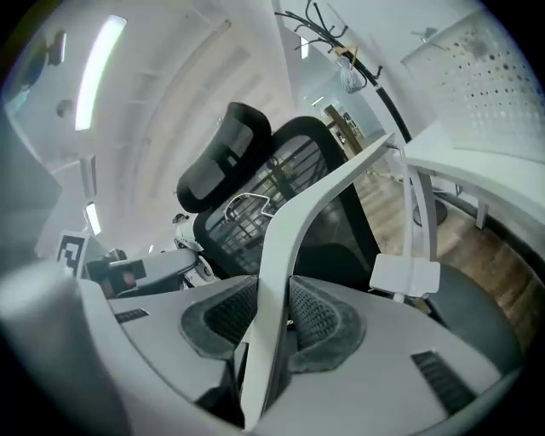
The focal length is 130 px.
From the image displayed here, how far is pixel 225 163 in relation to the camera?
1.051 feet

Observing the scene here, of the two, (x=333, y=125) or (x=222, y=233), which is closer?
(x=222, y=233)

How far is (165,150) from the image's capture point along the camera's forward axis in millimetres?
2873

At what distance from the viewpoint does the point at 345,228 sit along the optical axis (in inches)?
11.20

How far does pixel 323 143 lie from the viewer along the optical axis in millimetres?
265

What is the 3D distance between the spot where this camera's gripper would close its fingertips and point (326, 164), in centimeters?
26.4

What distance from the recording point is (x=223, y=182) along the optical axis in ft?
1.144

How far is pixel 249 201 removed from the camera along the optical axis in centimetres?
35.3

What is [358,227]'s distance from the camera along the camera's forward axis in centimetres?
27.7

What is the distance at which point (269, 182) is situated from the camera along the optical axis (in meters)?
0.325

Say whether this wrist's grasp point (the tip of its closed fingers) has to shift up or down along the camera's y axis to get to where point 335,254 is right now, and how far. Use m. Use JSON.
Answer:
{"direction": "down", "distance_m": 0.054}

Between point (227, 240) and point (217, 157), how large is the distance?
0.834ft

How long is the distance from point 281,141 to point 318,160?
10.0 cm

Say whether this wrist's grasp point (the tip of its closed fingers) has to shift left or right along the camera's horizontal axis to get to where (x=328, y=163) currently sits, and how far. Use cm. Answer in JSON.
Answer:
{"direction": "right", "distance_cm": 13.0}

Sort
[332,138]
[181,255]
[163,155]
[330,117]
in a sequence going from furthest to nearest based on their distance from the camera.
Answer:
1. [163,155]
2. [330,117]
3. [332,138]
4. [181,255]

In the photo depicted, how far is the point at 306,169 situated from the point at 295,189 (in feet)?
0.171

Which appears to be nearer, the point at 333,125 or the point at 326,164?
the point at 326,164

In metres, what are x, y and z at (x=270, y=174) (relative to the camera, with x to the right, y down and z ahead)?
(-0.009, -0.098, 0.319)

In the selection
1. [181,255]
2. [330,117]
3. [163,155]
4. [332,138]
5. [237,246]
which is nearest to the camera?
[181,255]

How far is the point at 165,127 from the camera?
2.255m

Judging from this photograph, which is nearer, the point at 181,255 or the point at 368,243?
the point at 181,255

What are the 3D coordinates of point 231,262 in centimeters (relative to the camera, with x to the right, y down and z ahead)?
(-14.7, 17.3, 41.6)

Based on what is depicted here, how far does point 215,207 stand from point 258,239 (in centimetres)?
17.6

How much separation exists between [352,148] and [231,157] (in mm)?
2567

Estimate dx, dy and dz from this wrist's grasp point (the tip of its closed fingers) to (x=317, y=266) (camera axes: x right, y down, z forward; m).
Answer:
(0.125, 0.095, 0.220)

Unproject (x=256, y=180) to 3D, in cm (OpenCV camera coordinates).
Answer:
(-4.5, -8.6, 33.4)

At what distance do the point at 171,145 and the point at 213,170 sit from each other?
4.234 metres
